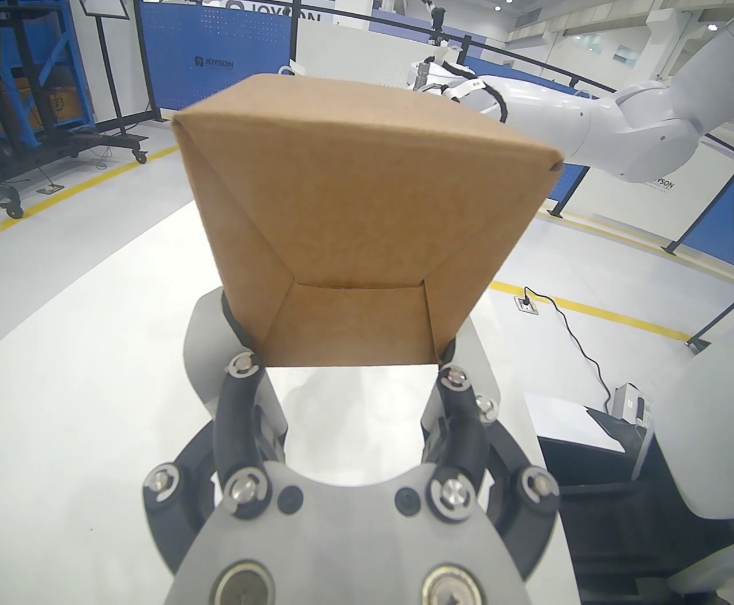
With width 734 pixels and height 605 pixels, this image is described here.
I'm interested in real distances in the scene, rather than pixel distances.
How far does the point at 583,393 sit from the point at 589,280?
46.59 inches

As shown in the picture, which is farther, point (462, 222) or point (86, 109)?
point (86, 109)

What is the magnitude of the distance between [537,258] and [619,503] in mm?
1929

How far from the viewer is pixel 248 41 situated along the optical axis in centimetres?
225.6

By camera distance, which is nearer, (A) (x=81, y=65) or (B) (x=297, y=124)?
(B) (x=297, y=124)

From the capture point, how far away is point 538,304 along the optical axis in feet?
5.31

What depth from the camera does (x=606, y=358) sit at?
1367mm

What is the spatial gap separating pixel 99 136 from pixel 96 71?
2.674 ft

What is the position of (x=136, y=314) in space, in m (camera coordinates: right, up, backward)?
(-0.252, -0.009, -0.314)

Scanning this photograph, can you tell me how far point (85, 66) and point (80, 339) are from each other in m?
3.17

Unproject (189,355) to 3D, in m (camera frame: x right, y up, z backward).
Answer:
(-0.054, -0.016, -0.090)

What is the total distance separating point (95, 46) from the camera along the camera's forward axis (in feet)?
6.26

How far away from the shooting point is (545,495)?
69 millimetres

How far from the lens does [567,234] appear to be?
8.180 ft

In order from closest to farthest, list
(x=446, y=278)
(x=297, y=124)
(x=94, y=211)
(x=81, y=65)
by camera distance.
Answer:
(x=297, y=124), (x=446, y=278), (x=94, y=211), (x=81, y=65)

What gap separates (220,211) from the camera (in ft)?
0.21

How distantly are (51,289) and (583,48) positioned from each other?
5419mm

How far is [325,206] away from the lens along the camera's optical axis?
65 mm

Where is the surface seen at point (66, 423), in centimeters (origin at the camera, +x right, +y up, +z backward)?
(-24.6, -10.0, -21.7)

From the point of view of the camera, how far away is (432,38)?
6.946 ft

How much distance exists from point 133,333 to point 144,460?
0.15m

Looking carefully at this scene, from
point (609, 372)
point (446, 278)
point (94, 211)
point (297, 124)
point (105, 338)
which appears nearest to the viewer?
point (297, 124)

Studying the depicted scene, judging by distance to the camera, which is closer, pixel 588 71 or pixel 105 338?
pixel 105 338
